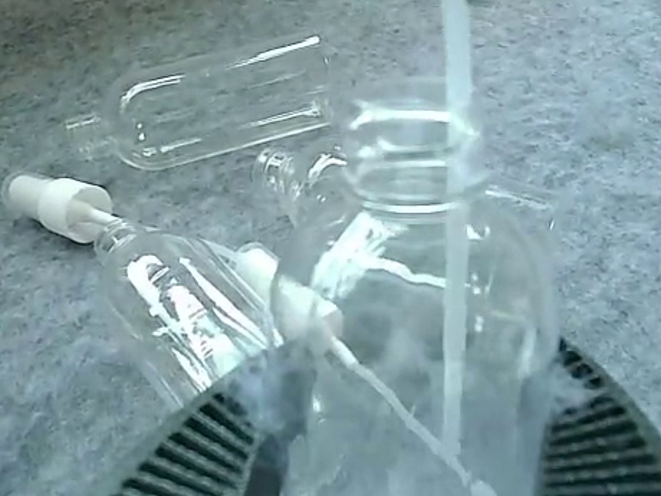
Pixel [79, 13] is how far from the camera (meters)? Approximately 0.383 m.
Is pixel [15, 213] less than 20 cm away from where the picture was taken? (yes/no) no
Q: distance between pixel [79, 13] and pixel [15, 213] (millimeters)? Estimated: 165 mm.
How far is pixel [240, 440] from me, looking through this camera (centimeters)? Pixel [240, 440] sits about 10.4 cm away.
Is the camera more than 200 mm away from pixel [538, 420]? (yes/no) no
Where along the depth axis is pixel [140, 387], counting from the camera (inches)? Looks like 8.4 in.
